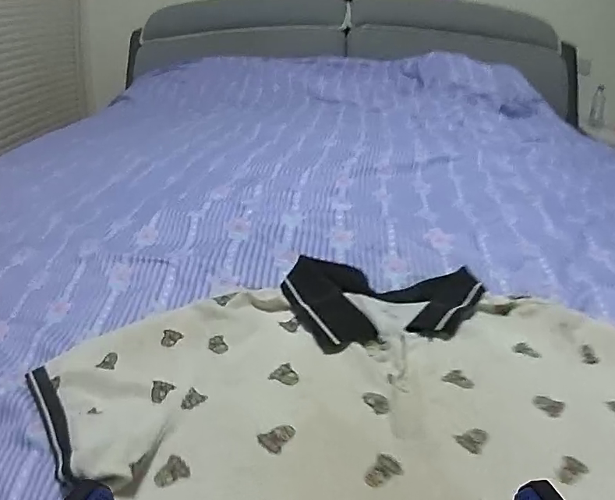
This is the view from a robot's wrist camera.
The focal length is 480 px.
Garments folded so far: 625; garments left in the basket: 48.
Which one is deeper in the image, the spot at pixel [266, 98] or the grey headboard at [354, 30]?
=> The grey headboard at [354, 30].
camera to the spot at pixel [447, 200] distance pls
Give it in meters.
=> 0.588 m.
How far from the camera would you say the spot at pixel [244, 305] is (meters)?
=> 0.390 m.
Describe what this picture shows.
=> A cream polo shirt with a dark collar and a scattered brown print lies spread out on a bed with a purple striped, floral cover and a grey headboard.
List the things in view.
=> A printed polo shirt, a bed with a purple cover, a grey headboard, window blinds or shutters, a clear bottle, and two dark gripper tips.
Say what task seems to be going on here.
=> Folding a shirt, most likely.
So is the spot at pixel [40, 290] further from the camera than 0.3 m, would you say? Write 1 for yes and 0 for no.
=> 1
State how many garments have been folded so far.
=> So far, 625 garments have been folded.
